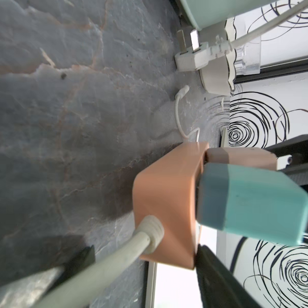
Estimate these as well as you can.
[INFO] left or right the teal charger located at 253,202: Right
